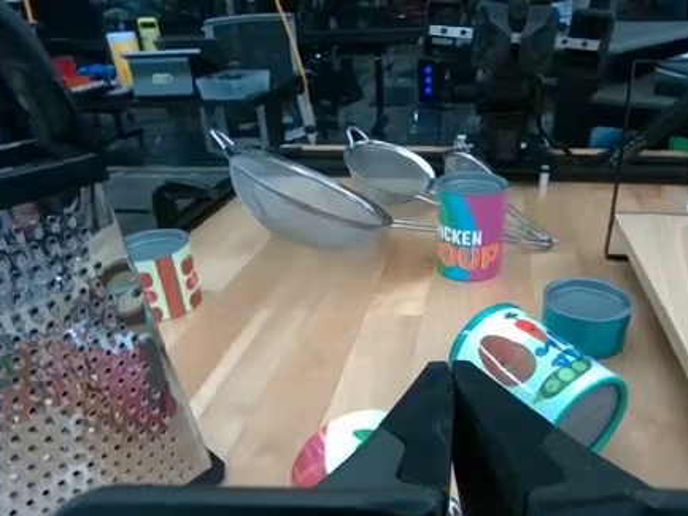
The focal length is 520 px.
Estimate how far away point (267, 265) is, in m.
0.519
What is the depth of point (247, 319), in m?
0.431
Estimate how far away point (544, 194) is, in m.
0.683
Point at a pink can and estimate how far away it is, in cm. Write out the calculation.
Position in the image: (472, 227)
Edges: (472, 173), (472, 280)
Span in pixels = 280 - 173 = 107 px
Real span ≈ 9.5 cm
Depth = focal length · real span / span in pixels = 520 · 9.5 / 107 = 46.2 cm
